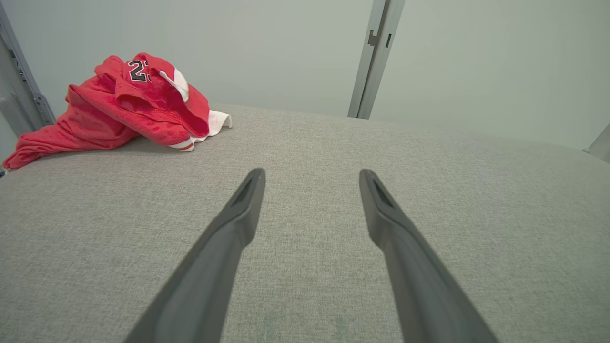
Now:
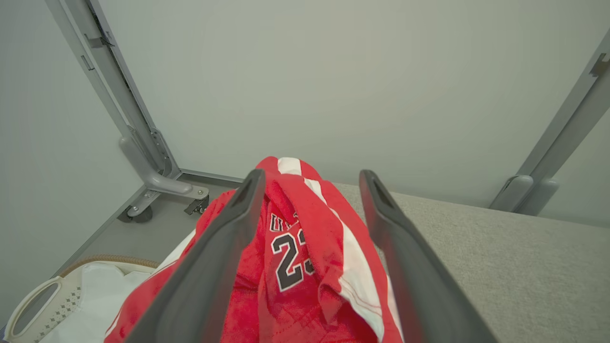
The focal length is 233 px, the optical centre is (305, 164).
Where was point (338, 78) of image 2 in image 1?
[209, 44]
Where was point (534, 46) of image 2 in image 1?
[328, 25]
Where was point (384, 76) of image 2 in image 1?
[242, 43]
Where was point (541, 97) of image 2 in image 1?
[340, 59]
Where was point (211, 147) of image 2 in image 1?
hidden
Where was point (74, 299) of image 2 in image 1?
out of view
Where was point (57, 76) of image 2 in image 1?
out of view
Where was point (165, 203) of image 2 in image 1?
hidden
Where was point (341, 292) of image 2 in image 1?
[161, 76]
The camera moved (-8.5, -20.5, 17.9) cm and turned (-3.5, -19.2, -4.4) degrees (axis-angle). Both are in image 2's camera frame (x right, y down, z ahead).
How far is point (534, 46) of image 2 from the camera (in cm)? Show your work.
In image 1: (328, 25)
Lens distortion: too large to triangulate
Estimated depth ≈ 35.5 cm
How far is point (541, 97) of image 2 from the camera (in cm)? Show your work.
In image 1: (340, 59)
Lens distortion: too large to triangulate
Estimated depth ≈ 39.7 cm
